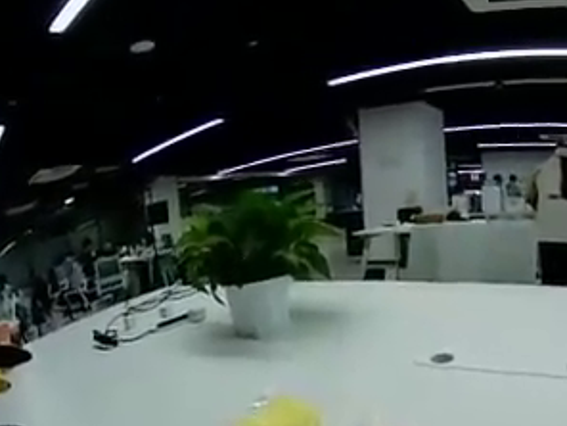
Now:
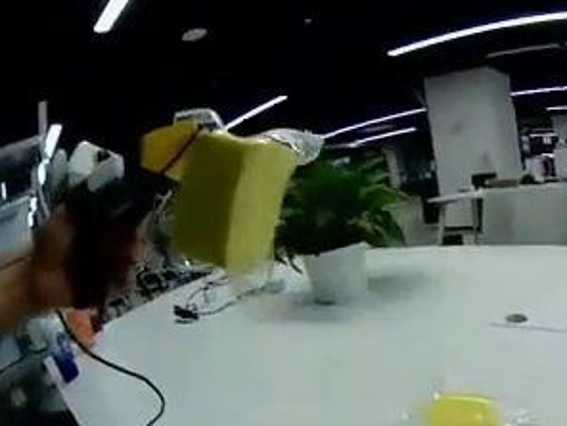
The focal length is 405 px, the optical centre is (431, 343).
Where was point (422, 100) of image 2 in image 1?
[355, 132]
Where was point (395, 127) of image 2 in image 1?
[325, 158]
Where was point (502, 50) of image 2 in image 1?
[439, 86]
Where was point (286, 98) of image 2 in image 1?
[223, 122]
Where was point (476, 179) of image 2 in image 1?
[401, 213]
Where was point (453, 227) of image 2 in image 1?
[375, 261]
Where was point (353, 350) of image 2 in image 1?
[274, 387]
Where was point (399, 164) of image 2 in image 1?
[326, 195]
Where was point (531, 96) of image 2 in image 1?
[463, 133]
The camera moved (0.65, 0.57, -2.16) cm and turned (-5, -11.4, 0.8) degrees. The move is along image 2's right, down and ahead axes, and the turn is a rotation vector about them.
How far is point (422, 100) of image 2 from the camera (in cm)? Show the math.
Match in image 1: (355, 132)
Lens distortion: too large to triangulate
Depth ~ 474.3 cm
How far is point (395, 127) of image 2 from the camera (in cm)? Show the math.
Match in image 1: (325, 158)
Lens distortion: too large to triangulate
Depth ~ 508.1 cm
